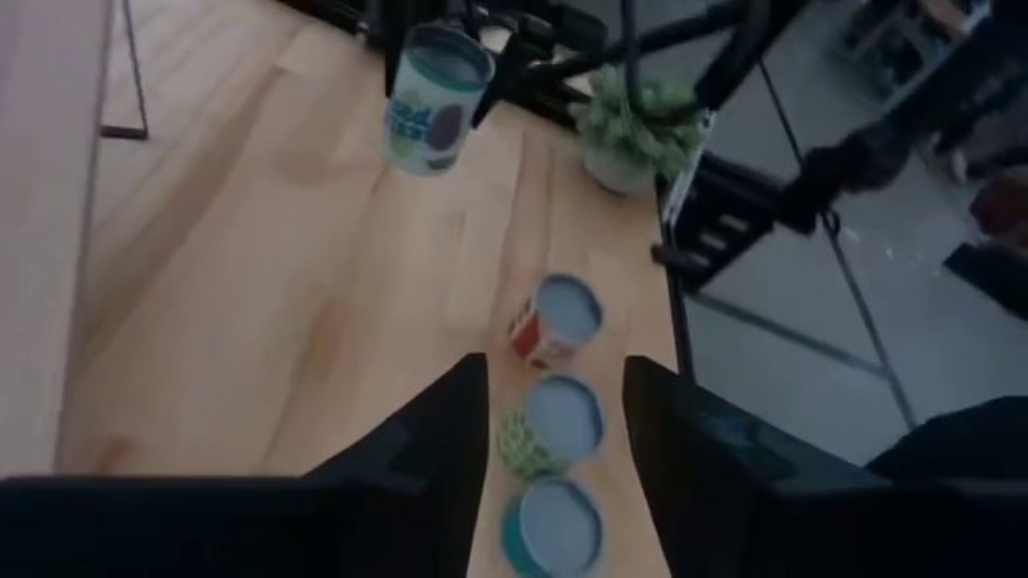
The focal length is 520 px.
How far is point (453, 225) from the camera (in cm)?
51.2
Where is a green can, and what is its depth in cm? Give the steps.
Location: (551, 431)
Edges: (517, 472), (592, 388)
Apparent size = √((592 − 517)² + (472 − 388)²) = 113 px
True size ≈ 8.3 cm
Distance from the camera = focal length × true size / apparent size = 520 × 8.3 / 113 = 38.2 cm
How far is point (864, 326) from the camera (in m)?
2.633
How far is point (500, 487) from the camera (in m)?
0.379
